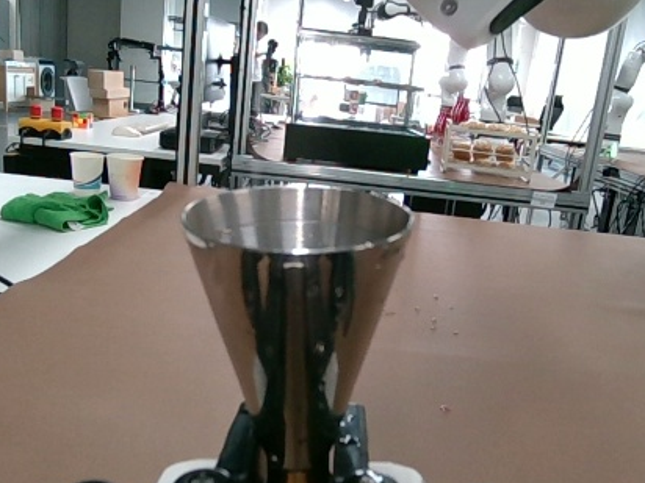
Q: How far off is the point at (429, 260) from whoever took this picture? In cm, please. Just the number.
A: 101.3
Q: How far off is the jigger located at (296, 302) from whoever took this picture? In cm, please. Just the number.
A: 11.1
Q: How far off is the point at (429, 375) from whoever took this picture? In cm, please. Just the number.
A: 60.4
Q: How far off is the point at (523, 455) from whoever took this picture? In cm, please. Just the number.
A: 48.6
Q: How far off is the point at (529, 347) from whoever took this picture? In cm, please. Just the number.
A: 70.0
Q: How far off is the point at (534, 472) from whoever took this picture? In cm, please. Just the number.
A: 46.4
